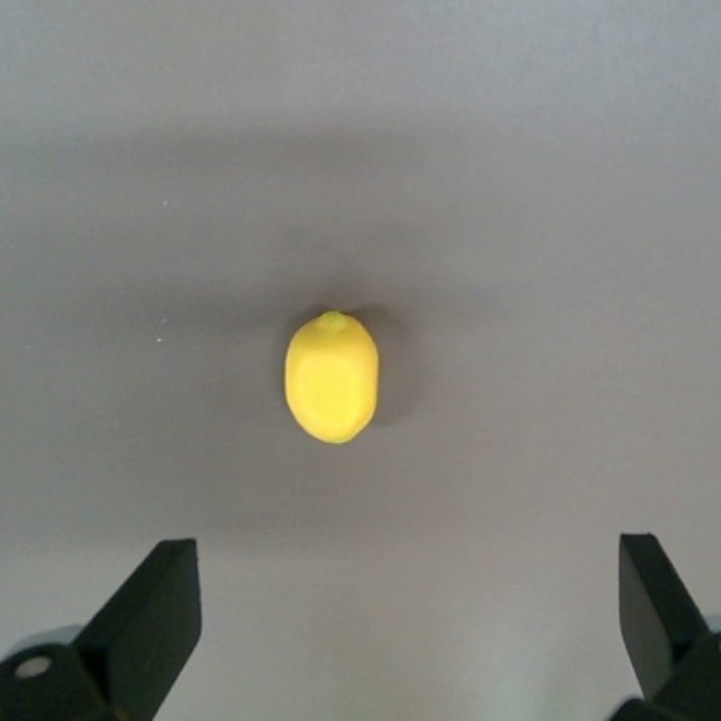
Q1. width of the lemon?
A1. ~61 mm

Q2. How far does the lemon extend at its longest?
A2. ~87 mm

